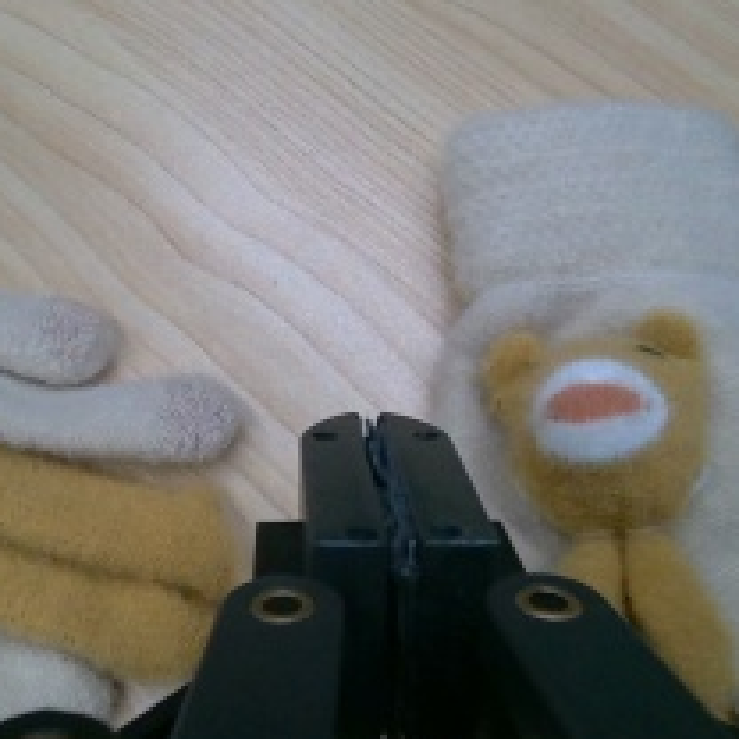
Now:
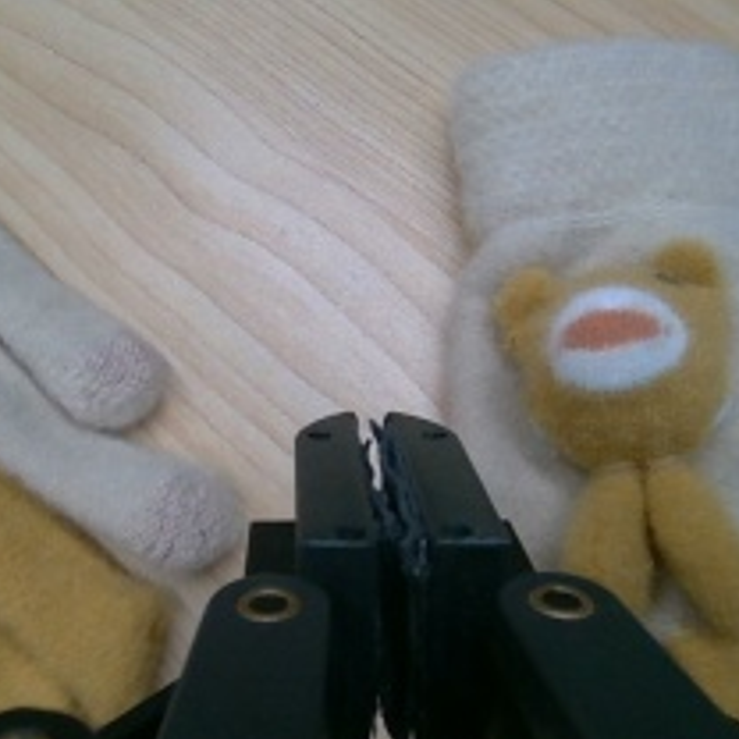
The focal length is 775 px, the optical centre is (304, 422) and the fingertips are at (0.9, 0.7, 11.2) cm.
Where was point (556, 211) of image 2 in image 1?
[543, 275]
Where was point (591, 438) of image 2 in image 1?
[572, 507]
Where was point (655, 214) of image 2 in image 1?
[640, 282]
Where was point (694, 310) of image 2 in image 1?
[675, 384]
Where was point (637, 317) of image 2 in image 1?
[619, 392]
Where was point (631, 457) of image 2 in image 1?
[610, 526]
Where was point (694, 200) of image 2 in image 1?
[678, 268]
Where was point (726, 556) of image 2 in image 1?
[700, 628]
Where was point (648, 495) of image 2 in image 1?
[626, 565]
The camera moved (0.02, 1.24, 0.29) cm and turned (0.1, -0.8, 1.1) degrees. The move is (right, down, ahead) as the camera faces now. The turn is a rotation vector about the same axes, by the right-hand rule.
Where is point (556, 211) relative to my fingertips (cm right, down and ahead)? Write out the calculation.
In image 1: (543, 275)
Lens distortion: small
Without the rotation = (543, 275) rotated by (-0.1, 0.8, -1.1) degrees = (552, 271)
Shift in y = 271 - 211 = 60 px
Pixels from centre = 271 - 422 = -151 px
Depth = (focal length · move down - pixels from centre · move ahead) / shift = (775 · 1.24 - (-151) · 0.29) / 60 = (961 - (-43.79)) / 60 = 1004.79 / 60 = 16.7 cm
Right of the camera = (x - centre x) · depth / focal length = (556 - 304) · 16.7 / 775 = 5.4 cm
Down from the camera = (y - centre y) · depth / focal length = (211 - 422) · 16.7 / 775 = -4.5 cm
Offset = (right, down, depth) - fingertips = (5.4, -4.5, 16.7) - (0.9, 0.7, 11.2) = (4.5, -5.2, 5.5) cm
Between the fingers? no
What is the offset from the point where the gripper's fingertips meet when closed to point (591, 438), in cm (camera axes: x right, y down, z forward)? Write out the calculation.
In image 1: (572, 507)
Lens distortion: small
Without the rotation = (572, 507) rotated by (-0.1, 0.8, -1.1) degrees = (586, 504)
Shift in y = 504 - 438 = 66 px
Pixels from centre = 504 - 422 = 82 px
Depth = (focal length · move down - pixels from centre · move ahead) / shift = (775 · 1.24 - 82 · 0.29) / 66 = (961 - 23.78) / 66 = 937.22 / 66 = 14.2 cm
Right of the camera = (x - centre x) · depth / focal length = (591 - 304) · 14.2 / 775 = 5.3 cm
Down from the camera = (y - centre y) · depth / focal length = (438 - 422) · 14.2 / 775 = 0.3 cm
Offset = (right, down, depth) - fingertips = (5.3, 0.3, 14.2) - (0.9, 0.7, 11.2) = (4.4, -0.4, 3.0) cm
Between the fingers? no
